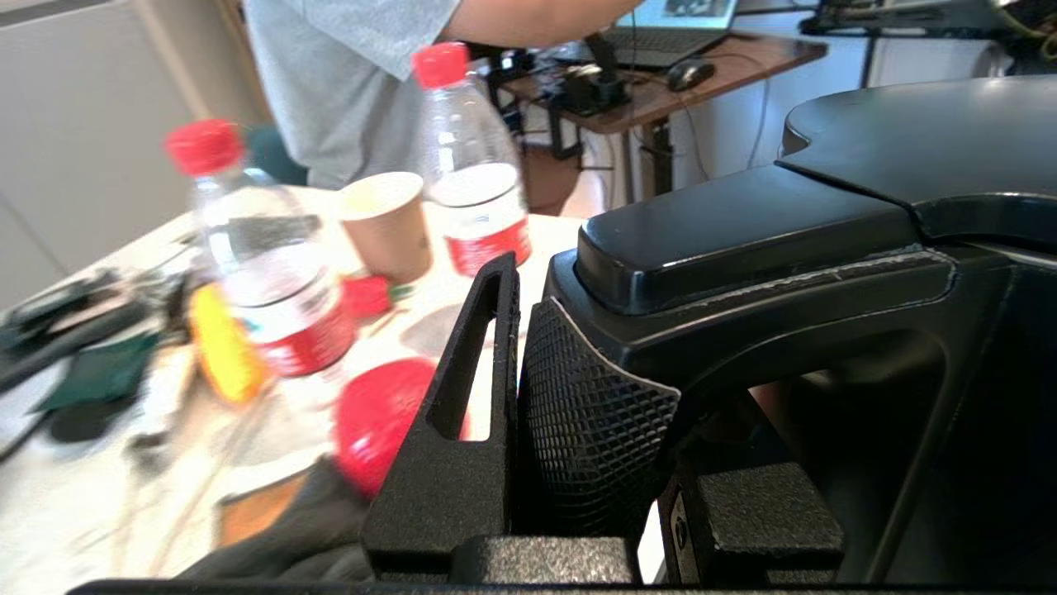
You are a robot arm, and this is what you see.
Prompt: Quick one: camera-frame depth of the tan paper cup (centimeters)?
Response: 44

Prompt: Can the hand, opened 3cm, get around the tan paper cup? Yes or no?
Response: No.

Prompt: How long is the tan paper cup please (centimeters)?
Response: 10

